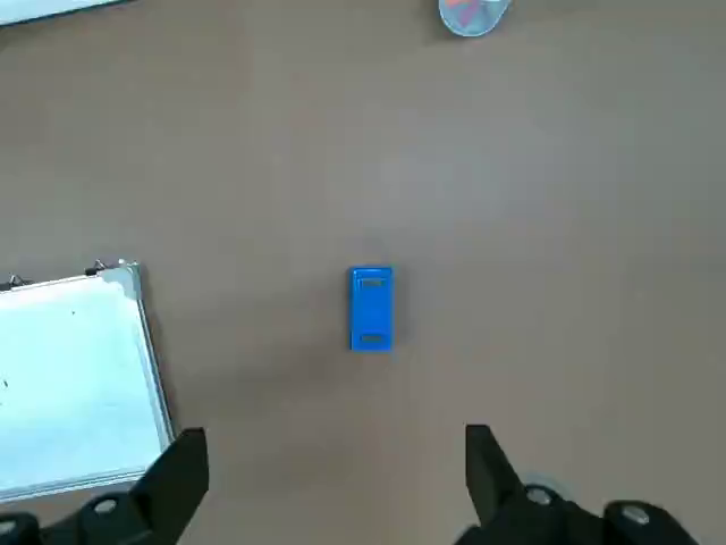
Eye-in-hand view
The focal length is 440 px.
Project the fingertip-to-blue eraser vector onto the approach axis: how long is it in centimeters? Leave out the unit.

40.2

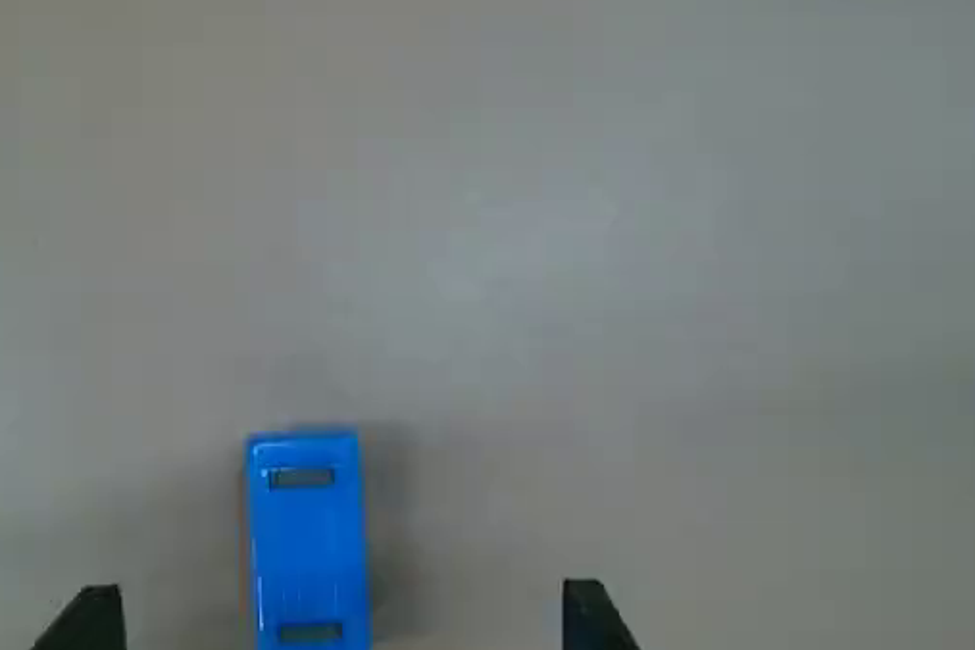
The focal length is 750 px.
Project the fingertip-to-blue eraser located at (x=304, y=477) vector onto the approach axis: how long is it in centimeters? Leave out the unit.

18.6

